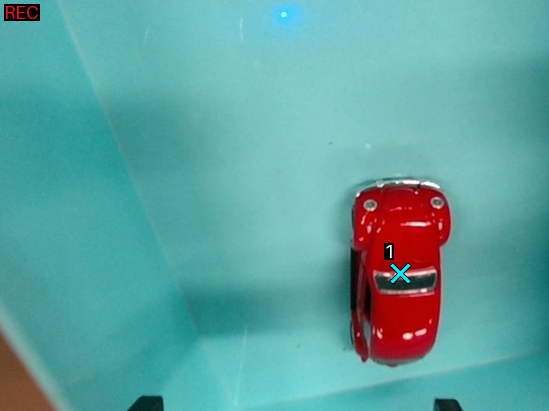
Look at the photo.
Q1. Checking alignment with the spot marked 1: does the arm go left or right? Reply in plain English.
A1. Right, I think.

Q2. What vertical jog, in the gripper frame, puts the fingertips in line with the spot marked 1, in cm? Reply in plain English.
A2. Jog 3.9 centimetres up.

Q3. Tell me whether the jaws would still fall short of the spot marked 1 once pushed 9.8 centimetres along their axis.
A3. no

